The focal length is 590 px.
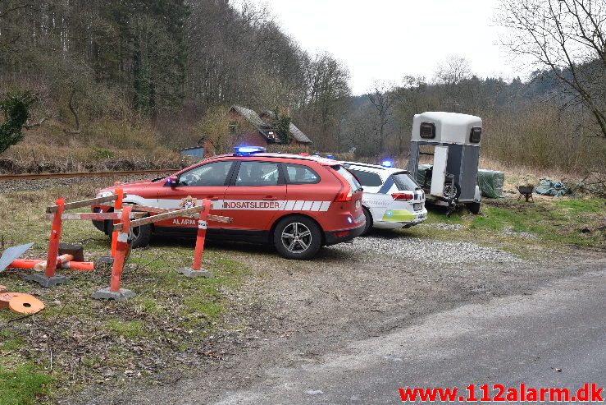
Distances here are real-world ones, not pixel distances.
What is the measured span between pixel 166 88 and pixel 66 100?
12.4 metres

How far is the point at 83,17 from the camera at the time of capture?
46.3 meters

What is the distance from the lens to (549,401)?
14.3 ft

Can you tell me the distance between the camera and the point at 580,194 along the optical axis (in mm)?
26297

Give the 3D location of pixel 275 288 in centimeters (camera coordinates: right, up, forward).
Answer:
(-37, -115, 790)

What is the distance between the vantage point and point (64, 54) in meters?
42.5

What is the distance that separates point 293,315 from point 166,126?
4736cm

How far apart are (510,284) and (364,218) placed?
2623mm

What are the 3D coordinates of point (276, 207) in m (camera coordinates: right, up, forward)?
(-0.43, -0.08, 9.70)

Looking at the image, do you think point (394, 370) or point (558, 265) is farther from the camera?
point (558, 265)

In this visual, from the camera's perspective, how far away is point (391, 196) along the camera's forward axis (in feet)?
43.5

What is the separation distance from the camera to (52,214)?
6848 mm

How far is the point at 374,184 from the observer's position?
13.4 meters

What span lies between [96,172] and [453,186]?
1518 centimetres

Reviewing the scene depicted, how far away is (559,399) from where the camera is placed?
4.41 meters

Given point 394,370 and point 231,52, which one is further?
point 231,52

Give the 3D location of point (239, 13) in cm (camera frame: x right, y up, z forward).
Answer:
(-793, 2339, 7362)

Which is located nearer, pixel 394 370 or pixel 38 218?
pixel 394 370

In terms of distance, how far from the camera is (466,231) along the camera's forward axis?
53.2 ft

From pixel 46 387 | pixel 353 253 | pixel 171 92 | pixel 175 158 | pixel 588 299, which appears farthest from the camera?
pixel 171 92

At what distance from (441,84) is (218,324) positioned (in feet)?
230

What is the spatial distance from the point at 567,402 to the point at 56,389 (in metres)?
3.73

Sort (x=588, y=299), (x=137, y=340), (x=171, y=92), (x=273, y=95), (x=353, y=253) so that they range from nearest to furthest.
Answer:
(x=137, y=340), (x=588, y=299), (x=353, y=253), (x=171, y=92), (x=273, y=95)
